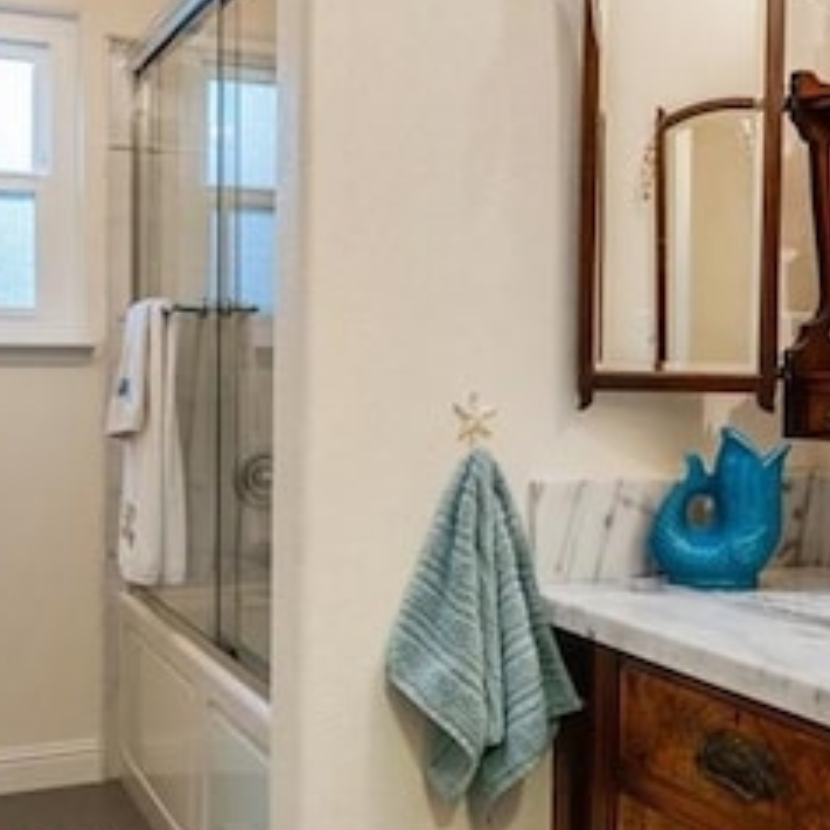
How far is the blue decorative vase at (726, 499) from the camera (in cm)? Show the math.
Endpoints: (727, 426), (727, 591)
Physical size ≈ 25.6 cm
Size in the image = 591 − 426 = 165 px
Focal length ≈ 1130 px
Distance = focal length × physical size / size in the image = 1130 × 25.6 / 165 = 175.3 cm
